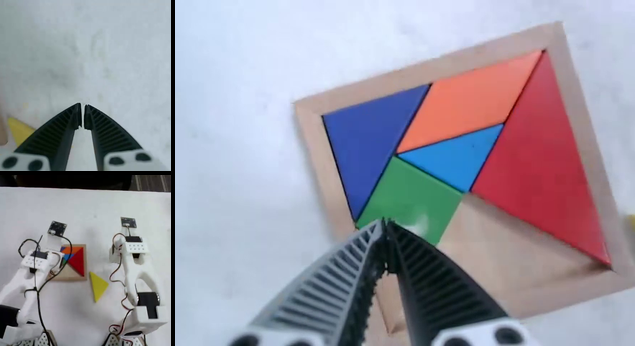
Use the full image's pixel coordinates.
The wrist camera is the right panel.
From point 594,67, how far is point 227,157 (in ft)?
0.575

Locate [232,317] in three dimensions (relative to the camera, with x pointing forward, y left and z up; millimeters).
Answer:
(157, 83, -69)

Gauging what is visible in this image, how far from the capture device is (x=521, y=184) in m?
0.145

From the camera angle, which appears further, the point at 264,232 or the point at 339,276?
the point at 264,232

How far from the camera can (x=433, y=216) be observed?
0.145 metres

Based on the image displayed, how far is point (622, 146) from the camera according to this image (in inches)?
5.84

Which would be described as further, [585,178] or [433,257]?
[585,178]

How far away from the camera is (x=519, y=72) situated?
0.146 meters

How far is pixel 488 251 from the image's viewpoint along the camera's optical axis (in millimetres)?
152

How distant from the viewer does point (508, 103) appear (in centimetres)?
14.4

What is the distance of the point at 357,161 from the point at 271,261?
6.5cm

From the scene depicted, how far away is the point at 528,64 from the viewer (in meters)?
0.146

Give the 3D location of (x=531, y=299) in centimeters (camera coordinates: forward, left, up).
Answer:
(15.1, -5.9, -5.8)

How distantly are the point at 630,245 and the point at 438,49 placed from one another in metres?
0.126

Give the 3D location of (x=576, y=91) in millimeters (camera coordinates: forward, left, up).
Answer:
(148, -78, 37)

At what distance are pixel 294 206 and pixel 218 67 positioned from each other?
0.246ft

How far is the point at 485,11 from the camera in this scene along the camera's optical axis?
149 millimetres

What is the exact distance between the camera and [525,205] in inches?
5.73

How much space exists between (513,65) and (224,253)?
161mm

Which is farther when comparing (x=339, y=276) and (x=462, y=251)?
(x=462, y=251)

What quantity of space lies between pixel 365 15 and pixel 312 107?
49 millimetres
